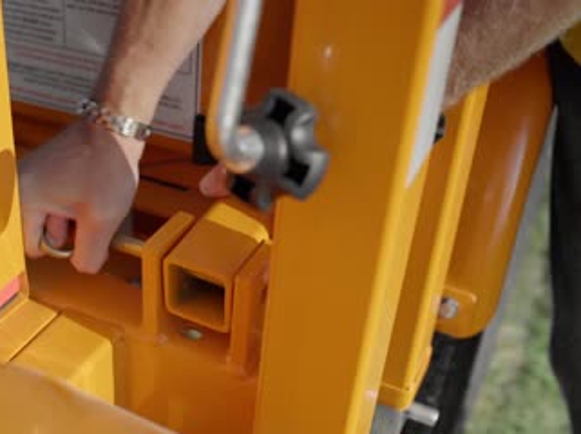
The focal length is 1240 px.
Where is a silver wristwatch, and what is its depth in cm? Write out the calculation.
Pixel: (114, 120)
Edge pixels: (78, 105), (149, 134)
Size in pixels = √((149 − 78)² + (134 − 105)²) = 77 px
True size ≈ 6.4 cm
Distance from the camera = focal length × true size ÷ size in pixels = 1240 × 6.4 ÷ 77 = 103.1 cm
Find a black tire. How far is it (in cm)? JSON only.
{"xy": [447, 395], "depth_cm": 152.9}
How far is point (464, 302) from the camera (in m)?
1.22
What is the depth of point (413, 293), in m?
0.99
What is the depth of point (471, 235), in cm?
120.2
